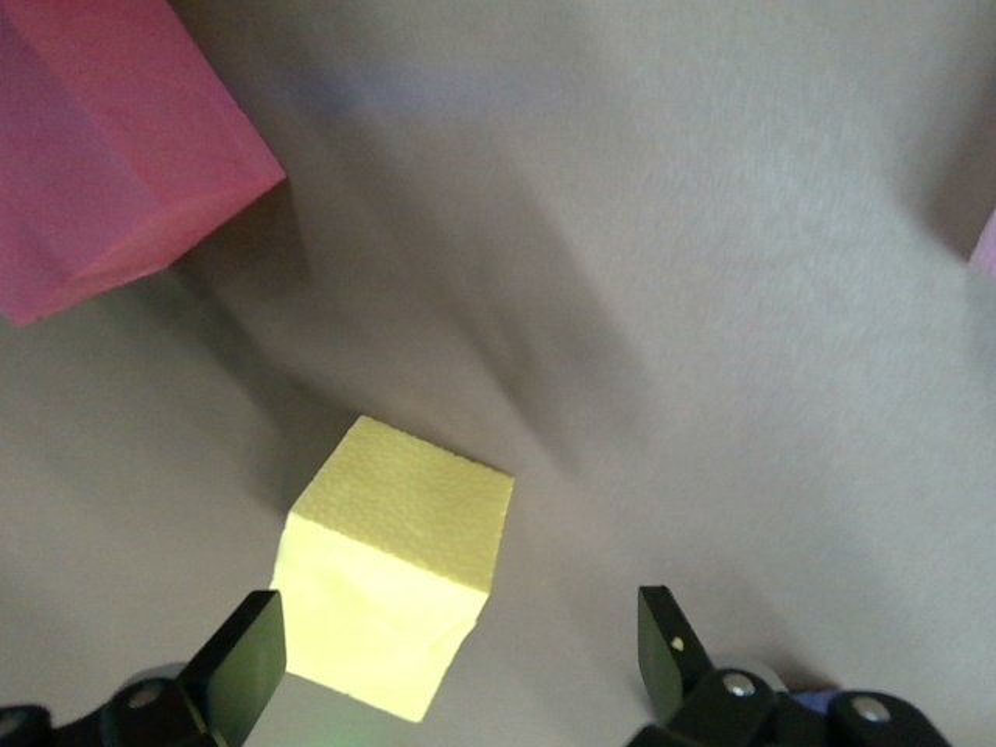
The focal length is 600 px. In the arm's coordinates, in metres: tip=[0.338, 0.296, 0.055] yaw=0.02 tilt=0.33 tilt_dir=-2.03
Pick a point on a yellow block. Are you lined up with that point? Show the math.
Yellow block: at (392, 533)
Going straight down, the gripper lands at: (469, 569)
Offset right in the picture ≈ -0.023 m
Offset up in the picture ≈ 0.008 m
Picture right, in the arm's axes = (cos(yaw), sin(yaw)) = (cos(0.02), sin(0.02)) = (1.000, 0.020)
Picture up, in the arm's axes = (-sin(yaw), cos(yaw)) = (-0.020, 1.000)
Move = offset right × picture right + offset up × picture up = -0.023 × (1.000, 0.020) + 0.008 × (-0.020, 1.000) = (-0.023, 0.008) m
Goal = tip + move = (0.338, 0.296) + (-0.023, 0.008) = (0.315, 0.304) m
Distance to move = √((-0.023)² + 0.008²) = 0.024 m
Lined up (within 0.02 m)? 0.024 ≥ 0.02, so no
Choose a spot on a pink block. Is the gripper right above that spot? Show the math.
Pink block: at (129, 151)
Going straight down, the gripper lands at: (469, 569)
Offset right in the picture ≈ -0.071 m
Offset up in the picture ≈ 0.113 m
Picture right, in the arm's axes = (cos(yaw), sin(yaw)) = (cos(0.02), sin(0.02)) = (1.000, 0.020)
Picture up, in the arm's axes = (-sin(yaw), cos(yaw)) = (-0.020, 1.000)
Move = offset right × picture right + offset up × picture up = -0.071 × (1.000, 0.020) + 0.113 × (-0.020, 1.000) = (-0.073, 0.112) m
Goal = tip + move = (0.338, 0.296) + (-0.073, 0.112) = (0.265, 0.408) m
Distance to move = √((-0.073)² + 0.112²) = 0.134 m
Lined up (within 0.02 m)? 0.134 ≥ 0.02, so no
